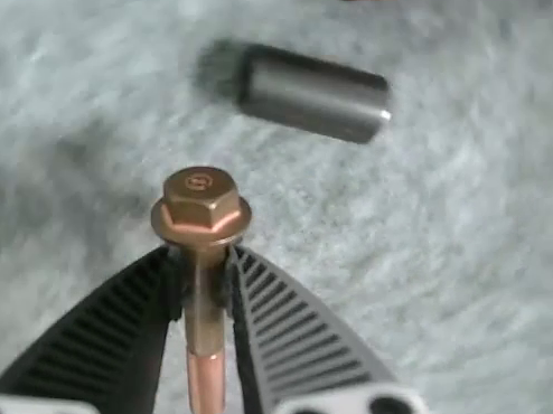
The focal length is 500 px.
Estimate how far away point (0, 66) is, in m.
0.126
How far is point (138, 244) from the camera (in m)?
0.154
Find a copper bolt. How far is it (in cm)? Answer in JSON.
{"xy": [203, 219], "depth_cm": 10.6}
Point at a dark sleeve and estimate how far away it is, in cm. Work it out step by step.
Position in the image: (315, 107)
Endpoints: (304, 129), (321, 60)
Apparent span = sqrt((321 - 304)^2 + (129 - 60)^2) = 71 px
True span: about 1.7 cm
Distance = focal length * true span / apparent span = 500 * 1.7 / 71 = 12.0 cm
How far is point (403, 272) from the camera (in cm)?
16.3
